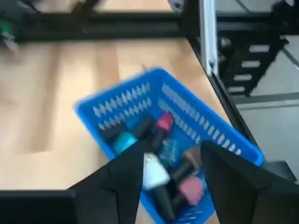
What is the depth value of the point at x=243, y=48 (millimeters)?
About 437 millimeters.
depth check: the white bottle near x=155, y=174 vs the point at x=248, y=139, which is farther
Farther: the point at x=248, y=139
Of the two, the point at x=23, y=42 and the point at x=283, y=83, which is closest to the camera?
It's the point at x=23, y=42.
